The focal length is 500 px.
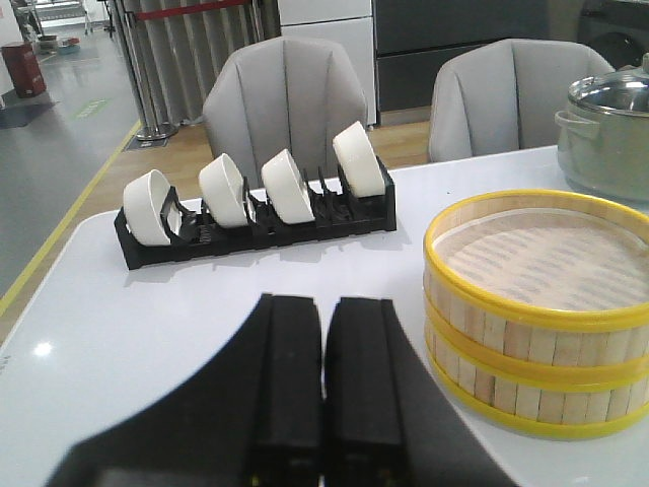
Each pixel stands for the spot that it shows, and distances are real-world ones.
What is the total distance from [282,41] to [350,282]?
1.127 meters

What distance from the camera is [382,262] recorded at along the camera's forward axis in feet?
2.252

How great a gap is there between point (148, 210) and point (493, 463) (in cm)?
69.1

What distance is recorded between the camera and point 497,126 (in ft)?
3.714

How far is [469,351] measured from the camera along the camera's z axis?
0.435 metres

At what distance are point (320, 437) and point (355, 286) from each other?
1.885 ft

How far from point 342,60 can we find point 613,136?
909 millimetres

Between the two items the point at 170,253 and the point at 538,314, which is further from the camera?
the point at 170,253

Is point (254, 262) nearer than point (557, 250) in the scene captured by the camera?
No

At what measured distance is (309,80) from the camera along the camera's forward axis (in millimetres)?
1530

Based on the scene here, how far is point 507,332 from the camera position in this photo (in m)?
0.397

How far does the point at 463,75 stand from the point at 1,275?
2.390 m

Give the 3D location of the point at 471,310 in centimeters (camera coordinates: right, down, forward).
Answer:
(12.1, 7.5, 41.5)

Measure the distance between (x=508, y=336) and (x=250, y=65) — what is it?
1.331 metres

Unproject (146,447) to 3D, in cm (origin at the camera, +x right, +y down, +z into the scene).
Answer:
(-2.2, 2.9, 6.3)

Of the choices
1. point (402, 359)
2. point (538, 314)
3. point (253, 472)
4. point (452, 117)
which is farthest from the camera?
point (452, 117)

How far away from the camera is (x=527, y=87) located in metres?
1.132

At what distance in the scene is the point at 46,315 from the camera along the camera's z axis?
657 mm

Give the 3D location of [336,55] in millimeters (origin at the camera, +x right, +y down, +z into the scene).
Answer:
(32, -491, 1479)

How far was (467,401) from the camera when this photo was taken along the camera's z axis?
1.504 feet

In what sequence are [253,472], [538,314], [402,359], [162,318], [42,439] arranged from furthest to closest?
[162,318], [42,439], [538,314], [402,359], [253,472]

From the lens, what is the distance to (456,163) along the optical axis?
95.9 cm

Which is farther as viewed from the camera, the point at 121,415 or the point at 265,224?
the point at 265,224
